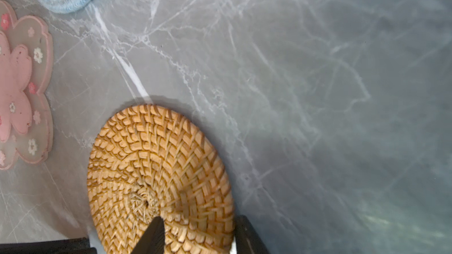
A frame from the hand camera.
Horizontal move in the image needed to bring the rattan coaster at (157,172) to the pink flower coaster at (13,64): left.
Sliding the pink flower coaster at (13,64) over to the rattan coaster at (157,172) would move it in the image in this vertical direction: down.
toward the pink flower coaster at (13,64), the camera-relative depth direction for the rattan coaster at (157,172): farther
